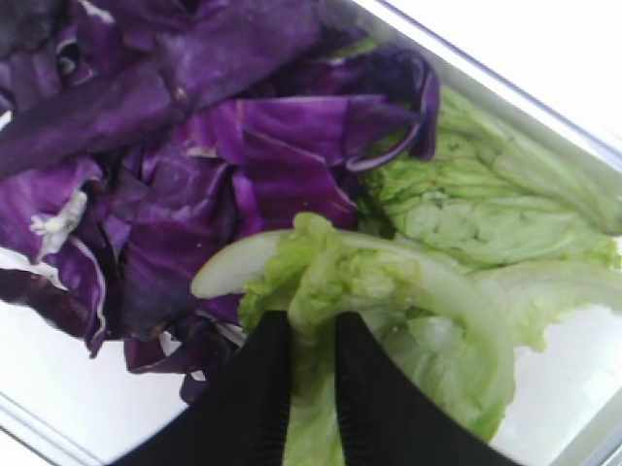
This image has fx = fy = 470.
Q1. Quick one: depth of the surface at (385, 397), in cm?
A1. The camera is 7.9 centimeters from the surface at (385, 397).

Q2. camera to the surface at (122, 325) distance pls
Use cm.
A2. I'd estimate 14.7 centimeters.

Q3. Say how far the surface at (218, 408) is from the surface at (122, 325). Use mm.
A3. Roughly 83 millimeters in a straight line.

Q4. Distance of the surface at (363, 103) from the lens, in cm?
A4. Looks like 10.7 centimeters.

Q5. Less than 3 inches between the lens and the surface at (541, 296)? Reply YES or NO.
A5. NO

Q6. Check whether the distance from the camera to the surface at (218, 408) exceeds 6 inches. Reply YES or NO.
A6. NO

